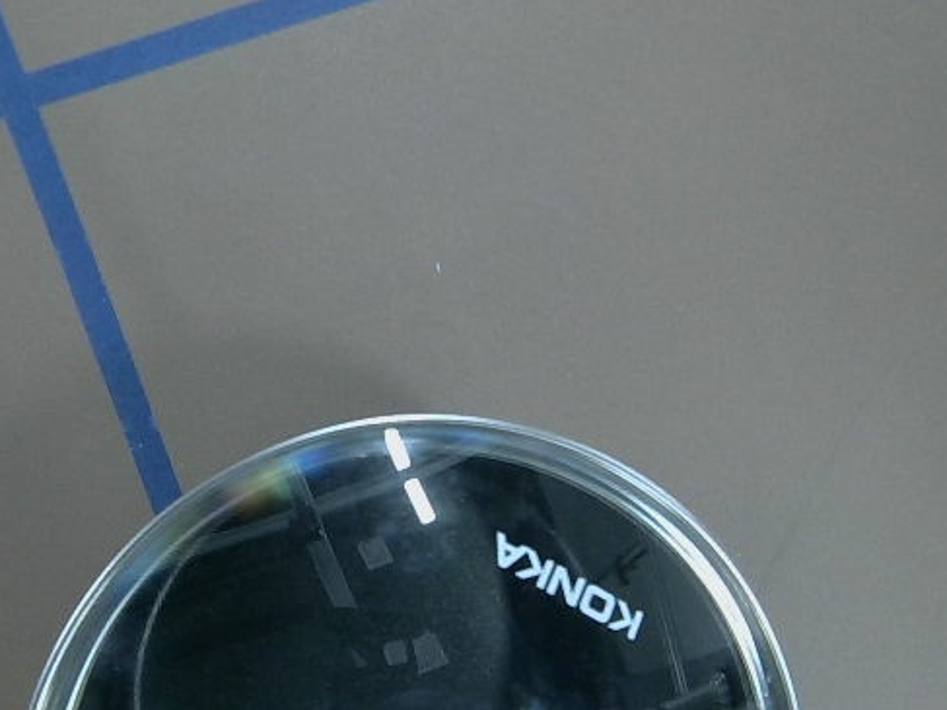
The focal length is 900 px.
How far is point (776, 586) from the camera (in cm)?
29.7
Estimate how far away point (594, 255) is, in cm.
28.5
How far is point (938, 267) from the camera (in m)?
0.30
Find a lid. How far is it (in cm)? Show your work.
Pixel: (315, 695)
Edge pixels: (45, 673), (784, 673)
Apparent size = 784 - 45 = 739 px
Real size ≈ 17.1 cm
Distance = focal length * real size / apparent size = 900 * 17.1 / 739 = 20.8 cm
